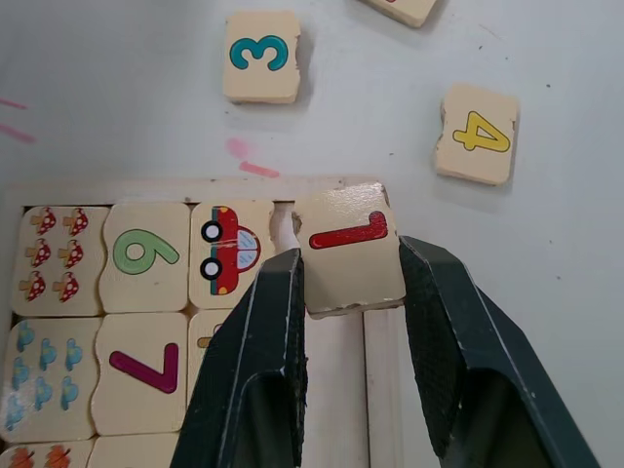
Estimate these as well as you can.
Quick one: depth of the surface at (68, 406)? The camera is 11.6 cm from the surface at (68, 406).
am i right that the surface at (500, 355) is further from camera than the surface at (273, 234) no
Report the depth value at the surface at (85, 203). The surface at (85, 203) sits about 12.9 cm away.
